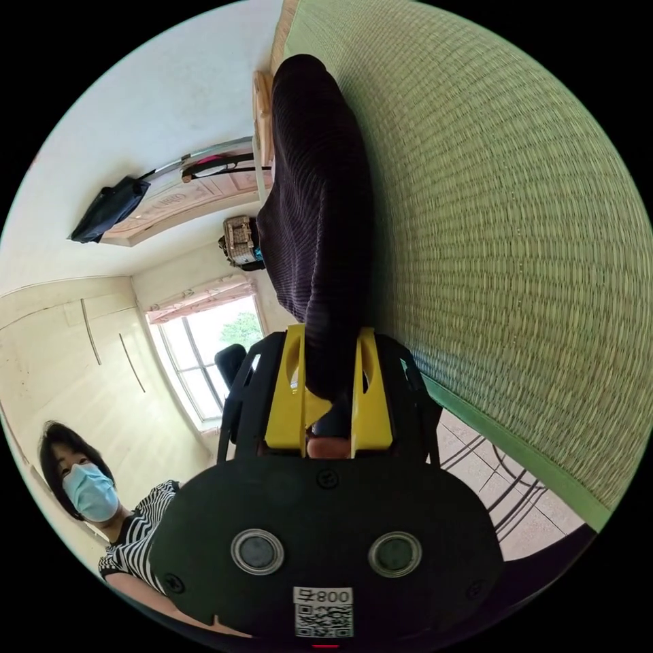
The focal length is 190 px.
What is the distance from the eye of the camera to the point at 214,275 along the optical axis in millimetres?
3035

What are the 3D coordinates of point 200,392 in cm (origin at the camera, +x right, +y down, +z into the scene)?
(-302.4, 140.7, 380.9)

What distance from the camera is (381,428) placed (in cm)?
6.4

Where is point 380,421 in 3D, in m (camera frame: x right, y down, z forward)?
(0.020, 0.033, 0.067)

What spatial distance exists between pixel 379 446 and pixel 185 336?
4465mm

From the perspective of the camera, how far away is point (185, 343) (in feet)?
11.160

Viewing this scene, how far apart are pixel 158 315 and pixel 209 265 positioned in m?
1.483

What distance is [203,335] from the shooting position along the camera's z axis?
345.5 cm

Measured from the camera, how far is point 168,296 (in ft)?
9.427

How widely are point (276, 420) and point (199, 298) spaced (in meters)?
3.882

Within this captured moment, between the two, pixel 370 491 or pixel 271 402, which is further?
pixel 271 402

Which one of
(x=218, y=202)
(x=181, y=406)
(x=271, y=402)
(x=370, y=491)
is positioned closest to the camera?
(x=370, y=491)

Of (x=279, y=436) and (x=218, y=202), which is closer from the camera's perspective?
(x=279, y=436)

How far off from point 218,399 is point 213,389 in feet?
0.891

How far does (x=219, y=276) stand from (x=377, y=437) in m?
3.763

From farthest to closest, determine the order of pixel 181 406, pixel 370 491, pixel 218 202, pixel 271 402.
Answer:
pixel 181 406
pixel 218 202
pixel 271 402
pixel 370 491

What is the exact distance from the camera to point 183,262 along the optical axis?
2.767 metres

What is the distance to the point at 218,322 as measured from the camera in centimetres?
345.2

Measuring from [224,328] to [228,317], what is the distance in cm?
27.2

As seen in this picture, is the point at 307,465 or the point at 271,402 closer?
the point at 307,465

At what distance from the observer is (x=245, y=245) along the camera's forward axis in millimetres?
2303

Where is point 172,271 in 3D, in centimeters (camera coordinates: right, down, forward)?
(-290.7, -115.3, 275.6)

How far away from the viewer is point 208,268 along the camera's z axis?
295.9 cm
